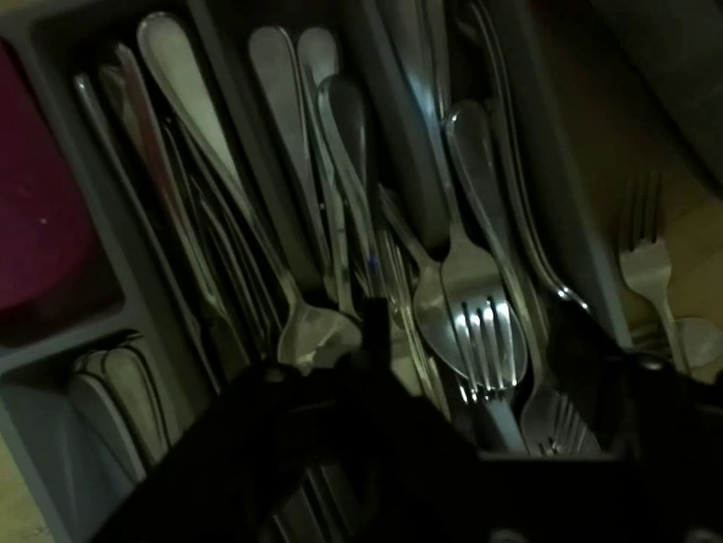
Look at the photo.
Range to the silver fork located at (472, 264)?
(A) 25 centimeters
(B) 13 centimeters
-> A
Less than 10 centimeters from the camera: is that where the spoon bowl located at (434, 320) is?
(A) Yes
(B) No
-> B
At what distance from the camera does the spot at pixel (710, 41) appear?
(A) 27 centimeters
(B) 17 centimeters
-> B
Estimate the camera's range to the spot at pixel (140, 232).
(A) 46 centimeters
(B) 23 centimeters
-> B
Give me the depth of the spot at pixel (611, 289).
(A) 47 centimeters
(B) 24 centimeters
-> B
